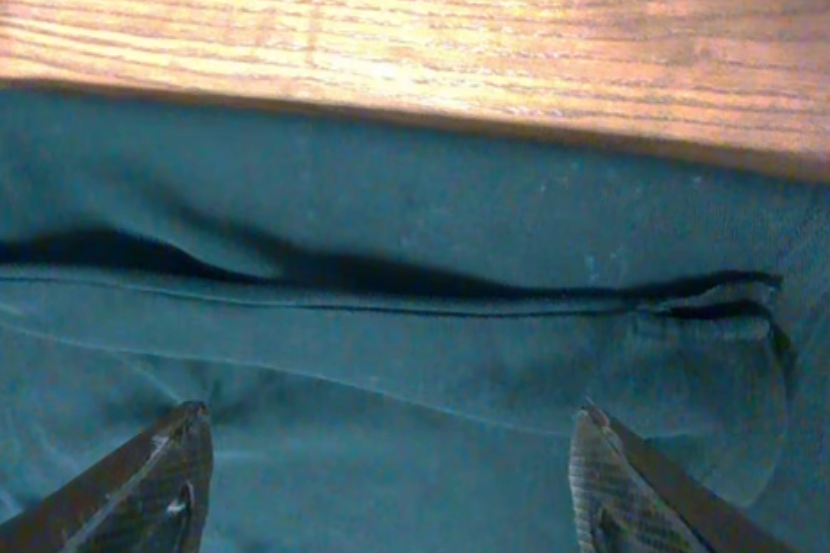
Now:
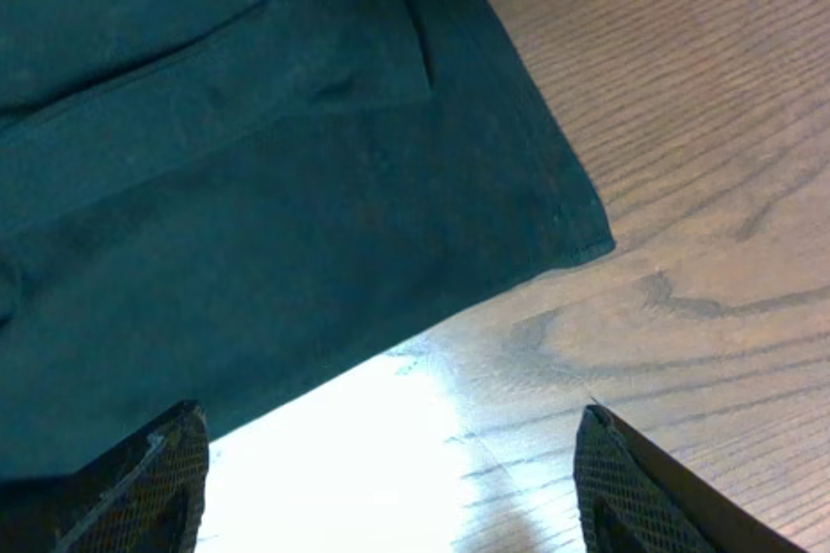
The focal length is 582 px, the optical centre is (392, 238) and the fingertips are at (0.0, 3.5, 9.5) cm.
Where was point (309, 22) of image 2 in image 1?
[658, 385]
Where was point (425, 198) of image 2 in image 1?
out of view
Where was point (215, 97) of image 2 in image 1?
[497, 373]
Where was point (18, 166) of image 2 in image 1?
[260, 325]
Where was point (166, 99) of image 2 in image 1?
[445, 348]
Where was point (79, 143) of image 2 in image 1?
[330, 339]
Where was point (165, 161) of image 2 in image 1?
[407, 395]
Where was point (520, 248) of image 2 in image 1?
out of view
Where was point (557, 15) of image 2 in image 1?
out of view
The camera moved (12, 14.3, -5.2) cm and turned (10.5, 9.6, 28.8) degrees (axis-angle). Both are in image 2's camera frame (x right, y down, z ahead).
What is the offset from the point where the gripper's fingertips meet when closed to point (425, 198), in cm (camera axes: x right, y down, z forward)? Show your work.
Same point in image 1: out of view, so can't triangulate
Depth by eye: about 29.2 cm
Right of the camera = (x - centre x) * depth / focal length = (425 - 392) * 29.2 / 582 = 1.7 cm
Down from the camera = (y - centre y) * depth / focal length = (198 - 238) * 29.2 / 582 = -2.0 cm
From the fingertips = (right, down, depth) - fingertips = (1.7, -2.0, 29.2) - (0.0, 3.5, 9.5) = (1.7, -5.5, 19.7) cm
Would the fingertips close on that exact spot? no
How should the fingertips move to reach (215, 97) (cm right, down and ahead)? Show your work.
Same point in image 1: (497, 373)
Lens distortion: small
Without the rotation = (497, 373) rotated by (-10.5, -9.6, -28.8) degrees = (485, 435)
Parallax in y = 435 - 97 = 338 px
Pixels from centre = 435 - 238 = 197 px
Depth = (focal length * move down - pixels from centre * move ahead) / parallax = (582 * 14.3 - 197 * (-5.2)) / 338 = (8322.6 - (-1024.4)) / 338 = 9347 / 338 = 27.7 cm
Right of the camera = (x - centre x) * depth / focal length = (215 - 392) * 27.7 / 582 = -8.4 cm
Down from the camera = (y - centre y) * depth / focal length = (97 - 238) * 27.7 / 582 = -6.7 cm
From the fingertips = (right, down, depth) - fingertips = (-8.4, -6.7, 27.7) - (0.0, 3.5, 9.5) = (-8.4, -10.2, 18.2) cm
Would the fingertips close on that exact spot? no
